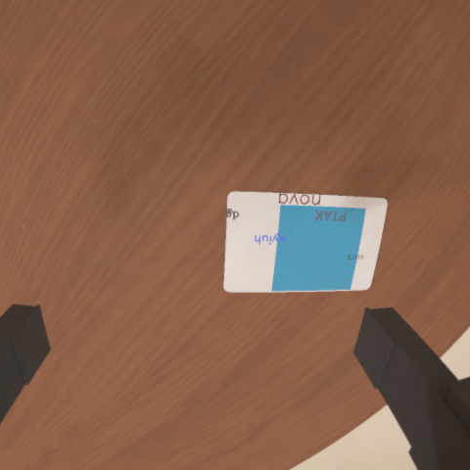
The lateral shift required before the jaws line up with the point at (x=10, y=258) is 4.4 inches to the left.
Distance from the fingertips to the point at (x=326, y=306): 4.2 inches.
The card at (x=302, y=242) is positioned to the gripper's right.
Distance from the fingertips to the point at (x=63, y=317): 4.7 inches.
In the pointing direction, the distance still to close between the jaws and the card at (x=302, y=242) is 2.7 inches.
